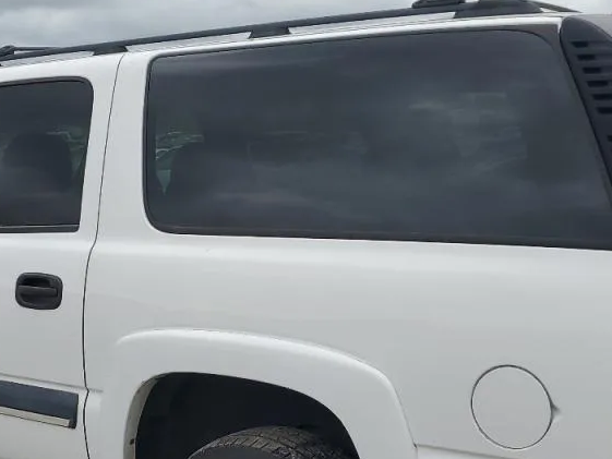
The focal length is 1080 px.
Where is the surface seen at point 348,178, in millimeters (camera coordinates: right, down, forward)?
(109, -131, 2844)

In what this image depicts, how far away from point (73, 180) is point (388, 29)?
114 centimetres

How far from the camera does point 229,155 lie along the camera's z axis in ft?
10.2

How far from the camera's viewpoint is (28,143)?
3608 millimetres

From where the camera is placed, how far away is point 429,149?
273 cm

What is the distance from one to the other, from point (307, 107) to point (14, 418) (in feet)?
4.64

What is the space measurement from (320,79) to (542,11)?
1.95 ft

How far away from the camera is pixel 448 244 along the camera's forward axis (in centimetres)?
261

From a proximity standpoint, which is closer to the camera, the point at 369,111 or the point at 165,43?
the point at 369,111

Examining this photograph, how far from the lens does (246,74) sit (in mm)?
3133

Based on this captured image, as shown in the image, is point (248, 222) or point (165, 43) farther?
point (165, 43)

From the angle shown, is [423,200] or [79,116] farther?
[79,116]

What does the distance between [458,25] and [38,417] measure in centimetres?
175

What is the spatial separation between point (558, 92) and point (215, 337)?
1.08 metres

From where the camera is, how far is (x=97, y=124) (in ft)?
11.1

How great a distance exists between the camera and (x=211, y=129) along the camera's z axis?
125 inches

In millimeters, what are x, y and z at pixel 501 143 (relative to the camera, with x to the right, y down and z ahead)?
(461, -201, 2621)

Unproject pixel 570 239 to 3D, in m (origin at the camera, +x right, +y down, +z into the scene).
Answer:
(0.59, 0.02, 2.46)

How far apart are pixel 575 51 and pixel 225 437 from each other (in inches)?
54.1

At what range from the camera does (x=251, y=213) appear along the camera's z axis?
3.00 metres

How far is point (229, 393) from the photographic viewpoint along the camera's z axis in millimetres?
3223
